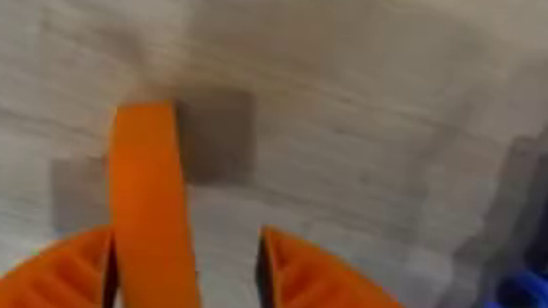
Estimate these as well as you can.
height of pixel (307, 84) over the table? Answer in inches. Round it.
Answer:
0
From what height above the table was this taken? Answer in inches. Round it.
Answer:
10
